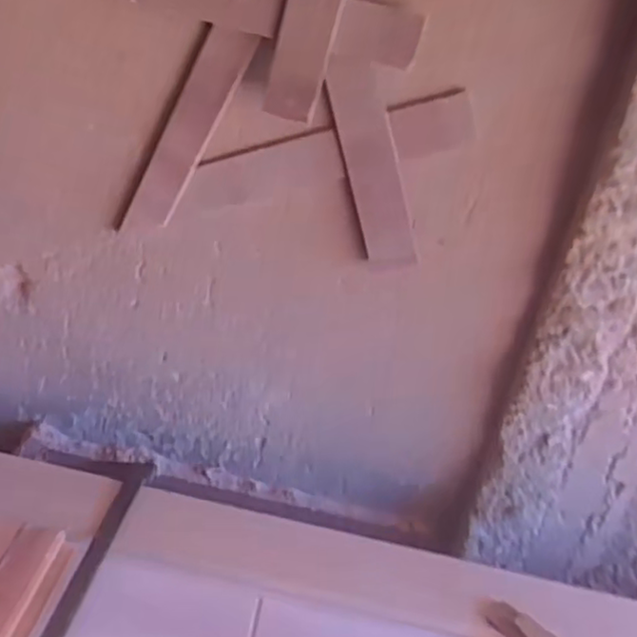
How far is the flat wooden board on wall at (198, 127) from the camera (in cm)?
91.3
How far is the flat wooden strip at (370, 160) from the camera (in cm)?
87.8
